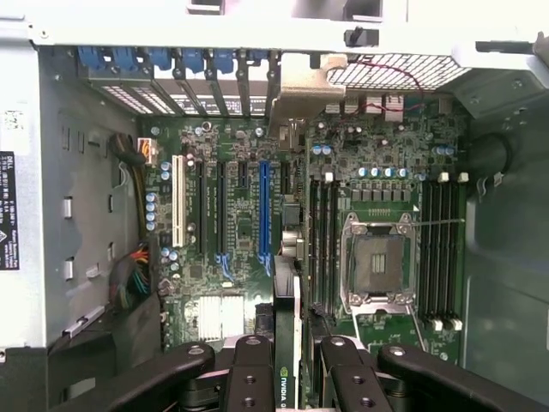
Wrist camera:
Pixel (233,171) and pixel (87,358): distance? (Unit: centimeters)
19.5 cm.
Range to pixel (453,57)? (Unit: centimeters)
18.7 cm.
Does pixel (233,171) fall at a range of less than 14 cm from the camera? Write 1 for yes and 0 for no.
0
